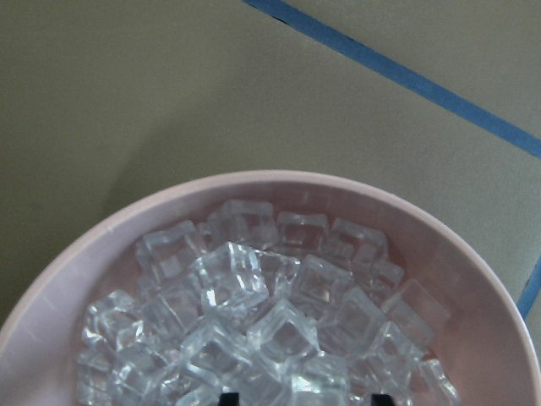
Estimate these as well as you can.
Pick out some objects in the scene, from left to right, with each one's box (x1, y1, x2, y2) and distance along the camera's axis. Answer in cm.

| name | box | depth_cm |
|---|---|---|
| pink bowl | [0, 171, 541, 406] | 16.0 |
| clear plastic cube | [82, 290, 146, 353] | 17.3 |
| clear plastic cube | [110, 343, 168, 404] | 16.9 |
| clear plastic cube | [136, 221, 207, 285] | 17.2 |
| clear plastic cube | [141, 275, 203, 343] | 16.7 |
| clear plastic cube | [181, 316, 251, 386] | 16.6 |
| clear plastic cube | [190, 243, 269, 320] | 16.4 |
| clear plastic cube | [207, 200, 278, 250] | 18.0 |
| clear plastic cube | [225, 359, 291, 406] | 17.0 |
| clear plastic cube | [247, 299, 319, 377] | 17.0 |
| clear plastic cube | [255, 250, 301, 299] | 17.7 |
| clear plastic cube | [275, 211, 329, 258] | 18.4 |
| clear plastic cube | [290, 255, 351, 320] | 17.8 |
| clear plastic cube | [291, 351, 350, 398] | 17.3 |
| clear plastic cube | [318, 287, 386, 355] | 17.7 |
| clear plastic cube | [322, 218, 388, 276] | 18.0 |
| clear plastic cube | [363, 260, 405, 305] | 17.9 |
| clear plastic cube | [365, 321, 424, 387] | 17.7 |
| clear plastic cube | [381, 279, 451, 348] | 17.4 |
| clear plastic cube | [410, 359, 462, 406] | 17.9 |

